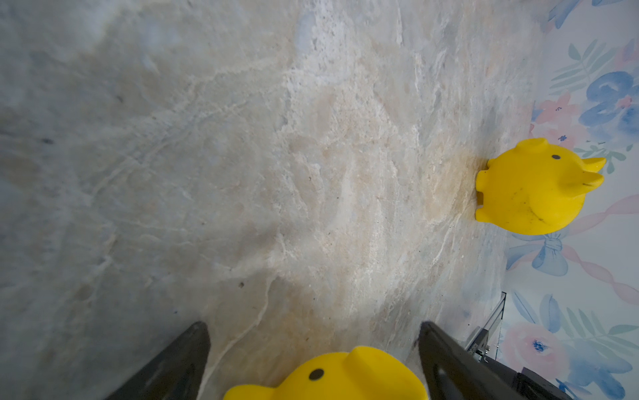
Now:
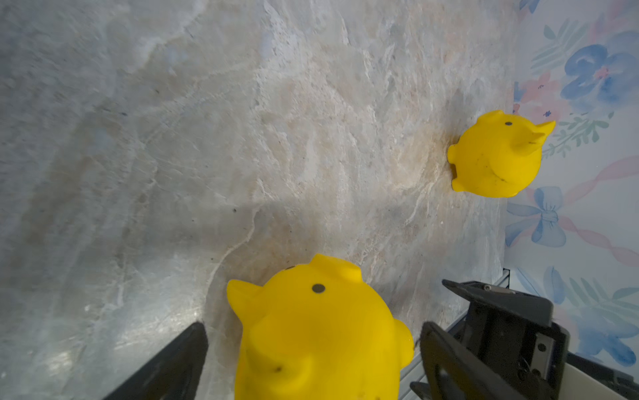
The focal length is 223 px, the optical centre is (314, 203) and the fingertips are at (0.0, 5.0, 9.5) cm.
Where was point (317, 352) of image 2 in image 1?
out of view
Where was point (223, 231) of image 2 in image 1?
[222, 318]
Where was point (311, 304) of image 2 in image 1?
out of view
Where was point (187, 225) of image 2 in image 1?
[165, 322]
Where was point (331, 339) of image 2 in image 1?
out of view
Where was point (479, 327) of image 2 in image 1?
out of view
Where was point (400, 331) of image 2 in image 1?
out of view
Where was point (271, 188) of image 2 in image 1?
[294, 244]
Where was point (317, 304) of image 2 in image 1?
out of view
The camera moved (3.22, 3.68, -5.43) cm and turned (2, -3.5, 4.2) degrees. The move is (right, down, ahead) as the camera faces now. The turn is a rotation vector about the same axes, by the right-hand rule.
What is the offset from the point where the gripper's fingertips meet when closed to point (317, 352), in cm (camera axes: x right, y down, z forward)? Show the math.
In image 1: out of view, so can't triangulate
Depth by eye ≈ 10.2 cm
Right of the camera ≈ 0.1 cm
Down from the camera ≈ 6.3 cm
Offset = (right, down, depth) − fingertips = (0.1, 6.3, 10.2) − (0.0, 5.0, 9.5) = (0.1, 1.3, 0.7) cm
Is that point where the fingertips would close? maybe
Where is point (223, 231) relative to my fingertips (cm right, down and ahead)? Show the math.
In image 1: (222, 318)
Lens distortion: small
Corrected for the turn = (222, 318) rotated by (-2, 3.5, -4.2) degrees = (245, 331)
Disparity in y = 331 − 231 = 100 px
Pixels from centre = 331 − 203 = 128 px
Depth = (focal length × move down − pixels from centre × move ahead) ÷ disparity = (223 × 3.68 − 128 × (-5.43)) ÷ 100 = (820.64 − (-695.04)) ÷ 100 = 1515.68 ÷ 100 = 15.2 cm
Right of the camera = (x − centre x) × depth ÷ focal length = (223 − 314) × 15.2 ÷ 223 = -6.2 cm
Down from the camera = (y − centre y) × depth ÷ focal length = (231 − 203) × 15.2 ÷ 223 = 1.9 cm
Offset = (right, down, depth) − fingertips = (-6.2, 1.9, 15.2) − (0.0, 5.0, 9.5) = (-6.2, -3.1, 5.7) cm
Is that point where the fingertips would close? no
